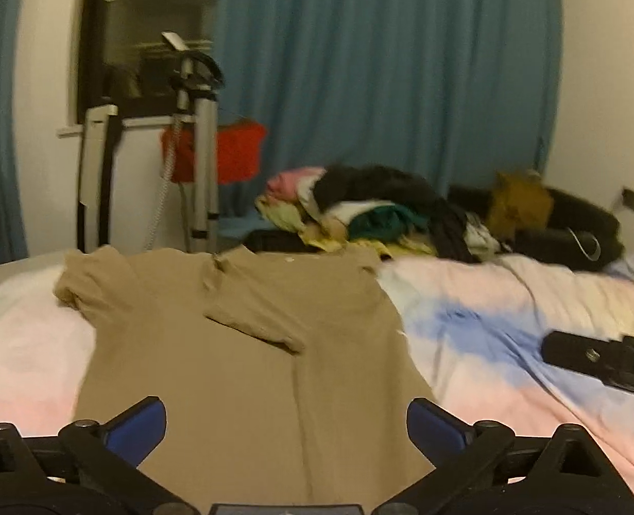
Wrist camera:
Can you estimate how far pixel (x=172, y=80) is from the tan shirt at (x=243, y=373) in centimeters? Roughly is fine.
The real-world distance between the tan shirt at (x=243, y=373) and pixel (x=172, y=80) is approximately 77cm.

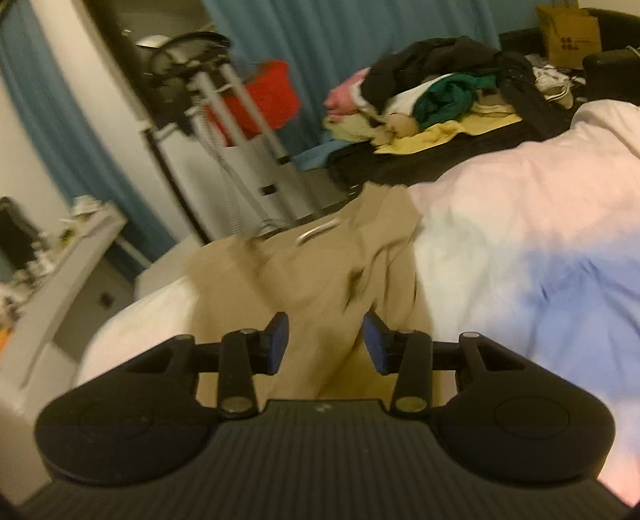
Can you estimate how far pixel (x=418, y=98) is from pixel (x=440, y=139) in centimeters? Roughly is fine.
The real-world distance between pixel (x=440, y=139) and pixel (x=418, y=98) is approximately 14cm.

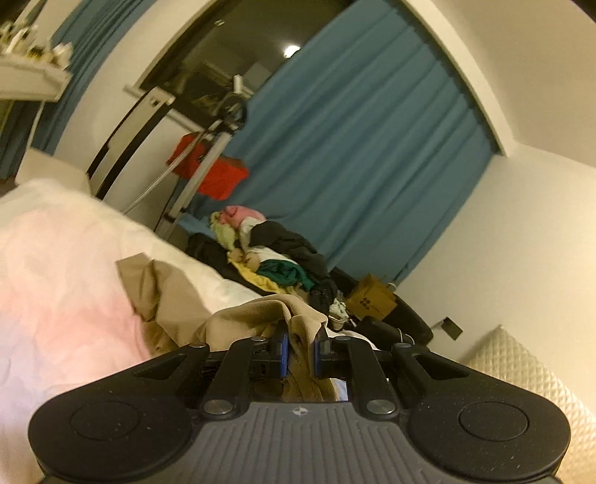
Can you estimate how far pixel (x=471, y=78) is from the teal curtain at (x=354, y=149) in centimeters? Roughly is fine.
The real-world distance between the teal curtain at (x=354, y=149) and pixel (x=471, y=78) is approximately 118cm.

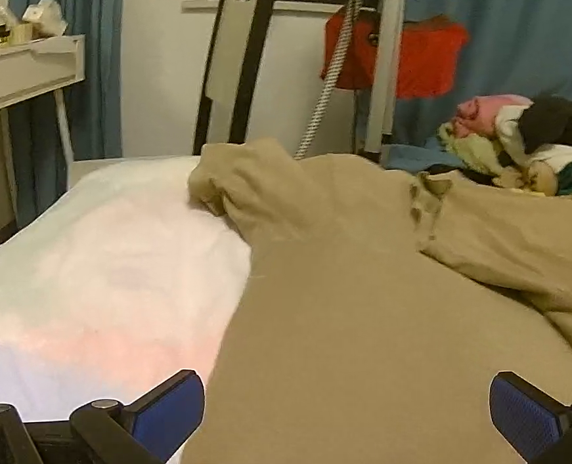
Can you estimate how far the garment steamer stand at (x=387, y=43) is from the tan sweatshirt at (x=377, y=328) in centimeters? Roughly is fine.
The real-world distance between the tan sweatshirt at (x=377, y=328) and the garment steamer stand at (x=387, y=43) is approximately 78cm.

